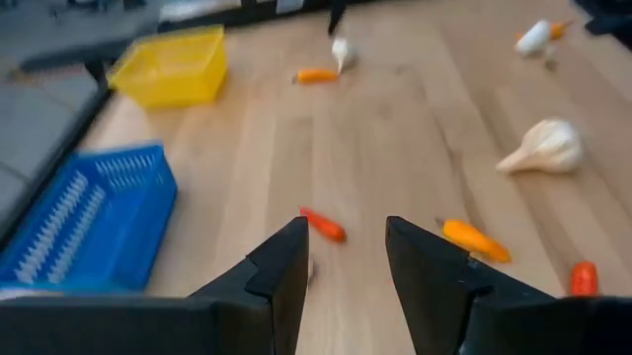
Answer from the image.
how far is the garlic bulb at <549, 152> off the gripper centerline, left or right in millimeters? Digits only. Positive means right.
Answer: 183
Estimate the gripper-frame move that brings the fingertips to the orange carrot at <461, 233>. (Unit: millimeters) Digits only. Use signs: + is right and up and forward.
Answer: [105, -73, 132]
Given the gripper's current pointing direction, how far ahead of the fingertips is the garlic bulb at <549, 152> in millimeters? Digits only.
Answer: 162
